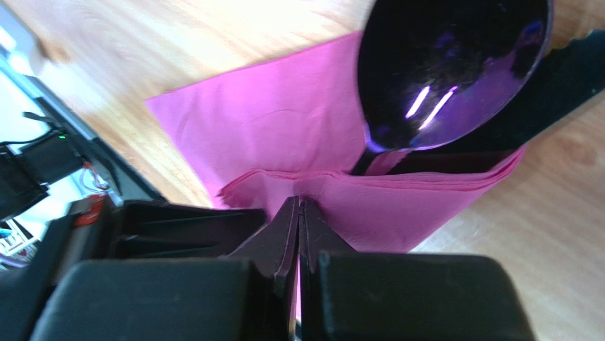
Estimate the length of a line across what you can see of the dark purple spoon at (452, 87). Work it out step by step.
Real size ≈ 4.0 cm
Opposite edges: (358, 87), (521, 87)
Size in the image = 521 − 358 = 163 px
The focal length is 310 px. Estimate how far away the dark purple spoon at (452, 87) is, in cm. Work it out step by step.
Depth = focal length × real size / size in the image = 310 × 4.0 / 163 = 7.6 cm
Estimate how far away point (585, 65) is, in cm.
6.1
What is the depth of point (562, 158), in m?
0.075
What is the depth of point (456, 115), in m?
0.077
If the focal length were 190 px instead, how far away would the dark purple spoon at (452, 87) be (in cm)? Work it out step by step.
Depth = focal length × real size / size in the image = 190 × 4.0 / 163 = 4.7 cm
